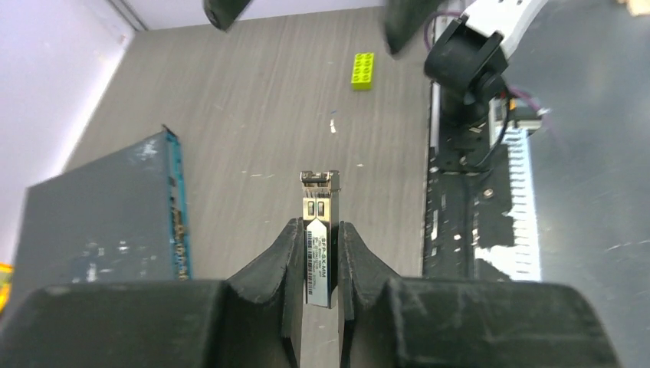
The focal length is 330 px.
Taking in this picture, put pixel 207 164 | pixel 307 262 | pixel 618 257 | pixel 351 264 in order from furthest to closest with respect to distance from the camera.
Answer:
pixel 207 164 → pixel 618 257 → pixel 307 262 → pixel 351 264

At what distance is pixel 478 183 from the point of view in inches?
17.51

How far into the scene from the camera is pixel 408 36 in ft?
0.343

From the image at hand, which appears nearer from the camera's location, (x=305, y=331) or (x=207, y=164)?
(x=305, y=331)

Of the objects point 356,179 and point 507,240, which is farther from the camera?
point 356,179

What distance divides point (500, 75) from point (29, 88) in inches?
31.85

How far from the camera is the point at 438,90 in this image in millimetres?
522

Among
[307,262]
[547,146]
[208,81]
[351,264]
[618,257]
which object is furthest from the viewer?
[208,81]

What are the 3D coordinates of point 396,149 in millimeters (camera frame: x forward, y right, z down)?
(499, 108, -56)

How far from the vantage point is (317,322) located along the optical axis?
42.1 centimetres

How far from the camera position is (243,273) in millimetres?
85

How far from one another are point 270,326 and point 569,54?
2.046 ft

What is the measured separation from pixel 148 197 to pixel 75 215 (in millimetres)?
137

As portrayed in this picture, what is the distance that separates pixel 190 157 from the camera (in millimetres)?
592

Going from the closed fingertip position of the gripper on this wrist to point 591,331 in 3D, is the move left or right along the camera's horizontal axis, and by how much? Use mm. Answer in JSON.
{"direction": "right", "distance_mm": 28}

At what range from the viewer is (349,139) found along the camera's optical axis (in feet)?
1.730

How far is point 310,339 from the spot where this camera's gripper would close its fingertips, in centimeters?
31.8

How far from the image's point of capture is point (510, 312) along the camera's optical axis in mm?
32

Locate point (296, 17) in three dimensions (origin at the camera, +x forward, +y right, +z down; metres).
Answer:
(0.690, -0.060, -0.354)

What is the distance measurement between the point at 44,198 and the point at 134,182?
7.17 inches

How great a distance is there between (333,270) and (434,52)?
34.2cm

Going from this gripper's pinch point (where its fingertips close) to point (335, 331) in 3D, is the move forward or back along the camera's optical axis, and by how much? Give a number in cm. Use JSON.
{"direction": "forward", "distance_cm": 26.1}

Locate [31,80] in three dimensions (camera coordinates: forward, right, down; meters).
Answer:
(0.632, -0.565, -0.204)

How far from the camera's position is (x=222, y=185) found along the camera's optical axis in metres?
0.549

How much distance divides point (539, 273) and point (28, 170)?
34.09 inches

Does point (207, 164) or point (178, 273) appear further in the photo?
point (207, 164)

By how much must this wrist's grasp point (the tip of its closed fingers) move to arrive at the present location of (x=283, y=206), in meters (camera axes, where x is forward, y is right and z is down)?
(0.355, -0.059, 0.013)
